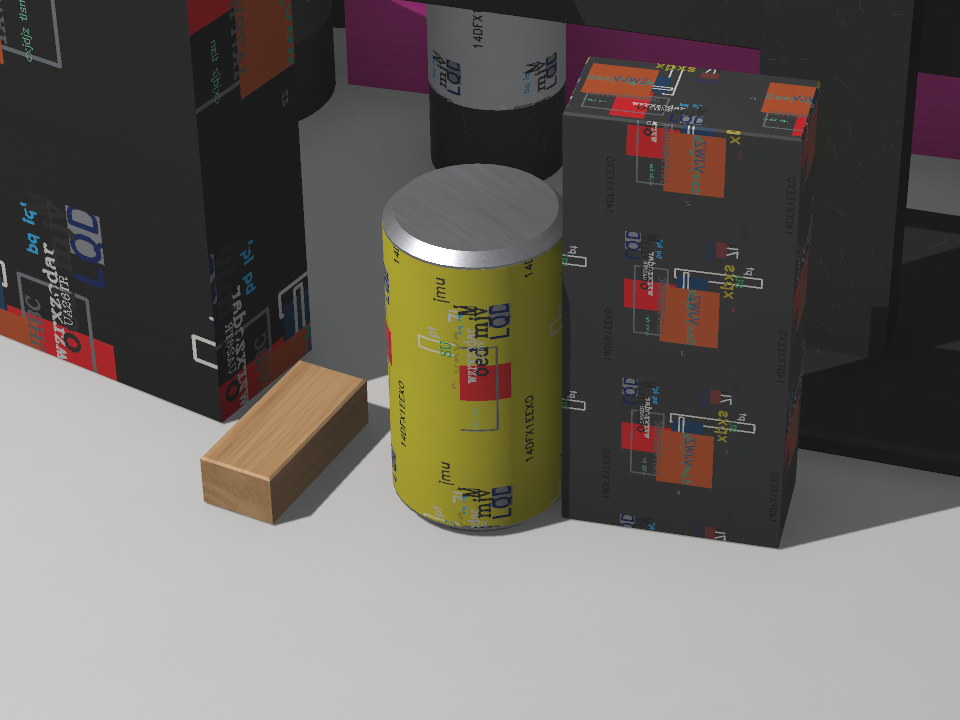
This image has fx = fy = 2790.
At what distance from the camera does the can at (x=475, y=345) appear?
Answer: That's 97.0 cm.
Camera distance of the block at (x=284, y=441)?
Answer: 103.3 cm or so.
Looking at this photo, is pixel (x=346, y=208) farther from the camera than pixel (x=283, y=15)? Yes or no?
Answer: Yes.
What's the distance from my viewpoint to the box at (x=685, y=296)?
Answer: Roughly 95.9 cm from the viewpoint.
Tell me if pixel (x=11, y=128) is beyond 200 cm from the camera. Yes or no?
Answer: No.
